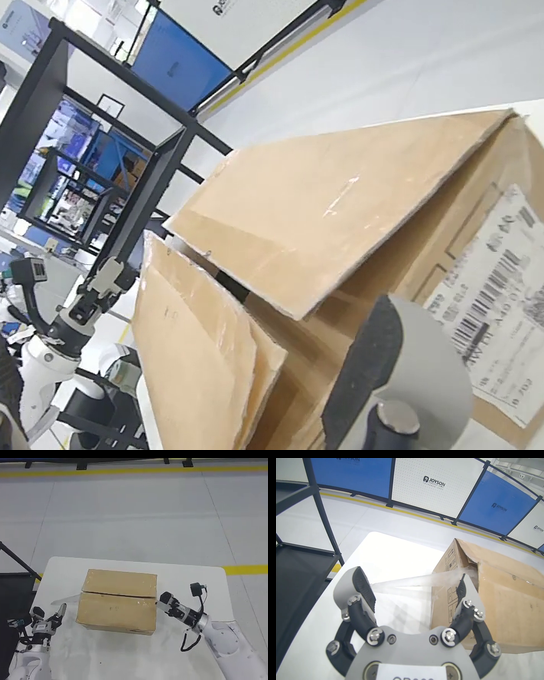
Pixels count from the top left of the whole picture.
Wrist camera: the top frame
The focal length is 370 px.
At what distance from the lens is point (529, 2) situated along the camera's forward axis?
143.5cm

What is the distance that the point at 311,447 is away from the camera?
15.8 centimetres

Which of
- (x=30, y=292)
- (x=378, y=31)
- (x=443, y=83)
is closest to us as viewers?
(x=30, y=292)

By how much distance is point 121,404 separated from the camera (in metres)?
1.14

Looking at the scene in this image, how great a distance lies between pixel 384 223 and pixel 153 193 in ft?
2.47

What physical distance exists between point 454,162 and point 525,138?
3.3cm

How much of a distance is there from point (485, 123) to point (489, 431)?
0.16 m

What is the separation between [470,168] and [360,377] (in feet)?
0.38

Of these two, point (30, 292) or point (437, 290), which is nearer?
point (437, 290)

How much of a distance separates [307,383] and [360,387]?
95 millimetres

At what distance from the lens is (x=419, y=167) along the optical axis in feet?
0.60

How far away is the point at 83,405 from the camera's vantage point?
3.842ft

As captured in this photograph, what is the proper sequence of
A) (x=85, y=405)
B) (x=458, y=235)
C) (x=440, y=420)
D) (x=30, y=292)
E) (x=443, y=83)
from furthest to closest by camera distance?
(x=443, y=83) > (x=85, y=405) > (x=30, y=292) > (x=458, y=235) > (x=440, y=420)

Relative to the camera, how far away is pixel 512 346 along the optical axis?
20.1 cm

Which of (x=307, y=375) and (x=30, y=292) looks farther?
(x=30, y=292)

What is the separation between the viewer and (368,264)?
0.616 ft

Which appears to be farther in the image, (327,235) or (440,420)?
(327,235)

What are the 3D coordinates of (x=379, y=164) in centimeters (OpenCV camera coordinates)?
(5.5, -3.0, 21.1)

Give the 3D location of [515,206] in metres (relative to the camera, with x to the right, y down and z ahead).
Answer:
(0.104, -0.007, 0.179)

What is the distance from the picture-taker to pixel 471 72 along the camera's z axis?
146.6cm

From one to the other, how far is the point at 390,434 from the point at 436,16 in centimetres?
214.7

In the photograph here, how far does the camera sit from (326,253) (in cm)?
18.8

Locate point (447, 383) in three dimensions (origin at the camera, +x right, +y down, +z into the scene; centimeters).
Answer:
(3.7, 3.4, 8.2)
